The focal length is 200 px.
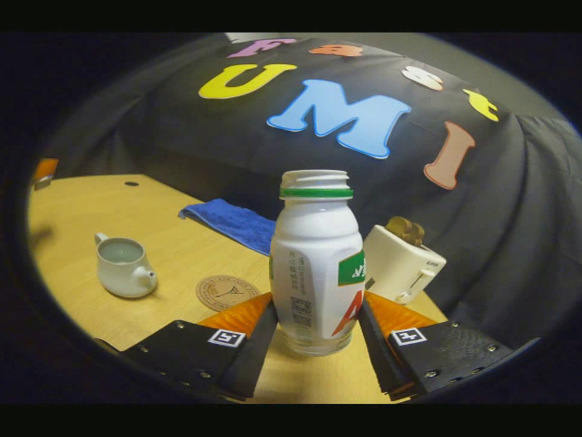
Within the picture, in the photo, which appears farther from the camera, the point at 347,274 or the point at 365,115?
the point at 365,115

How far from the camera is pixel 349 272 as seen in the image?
88 millimetres

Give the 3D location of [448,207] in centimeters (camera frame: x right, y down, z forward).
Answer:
(47.0, -4.1, 44.2)

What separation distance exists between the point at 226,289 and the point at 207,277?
0.04 m

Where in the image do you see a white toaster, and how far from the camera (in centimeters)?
[402,264], 28.4 centimeters

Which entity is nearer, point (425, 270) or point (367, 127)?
point (425, 270)

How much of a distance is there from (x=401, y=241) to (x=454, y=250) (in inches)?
13.79

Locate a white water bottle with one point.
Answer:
(317, 267)

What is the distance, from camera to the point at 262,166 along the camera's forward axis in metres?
0.54

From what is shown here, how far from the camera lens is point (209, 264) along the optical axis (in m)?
0.28

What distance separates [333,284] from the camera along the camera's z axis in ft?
0.28

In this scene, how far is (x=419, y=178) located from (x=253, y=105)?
55.1cm

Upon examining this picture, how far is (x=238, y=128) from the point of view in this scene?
52.4cm

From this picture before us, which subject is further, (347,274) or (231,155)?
(231,155)

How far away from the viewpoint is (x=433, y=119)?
0.40m

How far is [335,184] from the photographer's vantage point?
0.288ft

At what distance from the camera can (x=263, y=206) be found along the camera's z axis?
56.9 centimetres

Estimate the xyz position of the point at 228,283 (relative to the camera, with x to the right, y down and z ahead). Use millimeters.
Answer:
(-89, 101, 245)

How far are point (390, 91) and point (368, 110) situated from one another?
0.388 feet

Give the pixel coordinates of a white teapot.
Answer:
(120, 267)

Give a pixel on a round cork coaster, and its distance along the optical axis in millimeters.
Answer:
(227, 291), 228 millimeters

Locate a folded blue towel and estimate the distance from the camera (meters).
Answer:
(230, 221), 0.434 meters
